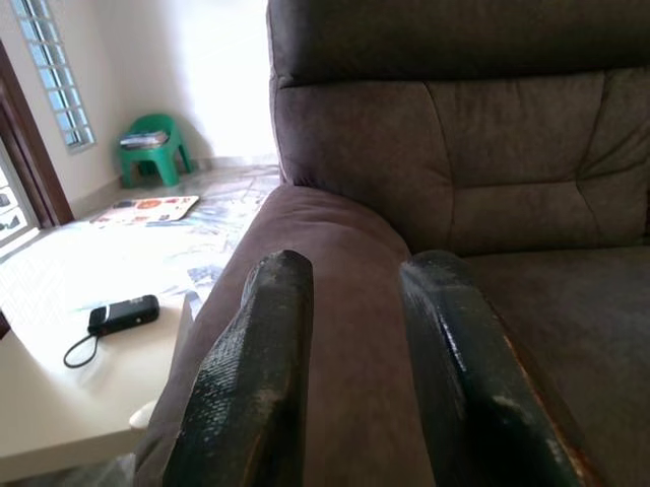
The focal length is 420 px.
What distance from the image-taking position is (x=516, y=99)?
0.717m

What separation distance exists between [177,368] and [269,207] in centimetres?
38.8

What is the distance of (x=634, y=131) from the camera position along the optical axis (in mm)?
737

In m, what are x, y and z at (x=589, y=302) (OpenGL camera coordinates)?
(0.365, -0.088, -0.564)

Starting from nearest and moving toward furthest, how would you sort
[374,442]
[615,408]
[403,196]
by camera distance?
[374,442], [615,408], [403,196]

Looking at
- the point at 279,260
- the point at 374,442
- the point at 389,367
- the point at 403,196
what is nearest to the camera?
the point at 279,260

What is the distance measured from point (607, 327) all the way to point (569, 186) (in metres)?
0.316

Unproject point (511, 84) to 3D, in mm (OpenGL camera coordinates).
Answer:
(325, 274, -719)

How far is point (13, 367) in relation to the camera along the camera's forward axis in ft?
2.346

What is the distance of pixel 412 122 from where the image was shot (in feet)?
2.320

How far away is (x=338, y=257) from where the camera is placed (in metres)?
0.510

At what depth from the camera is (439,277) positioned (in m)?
0.079

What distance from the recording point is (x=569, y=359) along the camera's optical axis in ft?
1.555

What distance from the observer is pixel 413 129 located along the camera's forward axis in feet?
2.318

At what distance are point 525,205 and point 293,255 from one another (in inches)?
28.94

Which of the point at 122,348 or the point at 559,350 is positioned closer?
the point at 559,350

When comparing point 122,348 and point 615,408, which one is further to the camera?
point 122,348

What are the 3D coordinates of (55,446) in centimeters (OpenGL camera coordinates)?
(-37.4, -28.7, -56.2)

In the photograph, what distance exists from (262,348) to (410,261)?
4.4cm

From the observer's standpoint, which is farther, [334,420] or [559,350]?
[559,350]

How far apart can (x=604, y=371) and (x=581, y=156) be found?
432mm

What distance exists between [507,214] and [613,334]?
28.1cm

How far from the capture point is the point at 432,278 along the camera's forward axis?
0.079 m
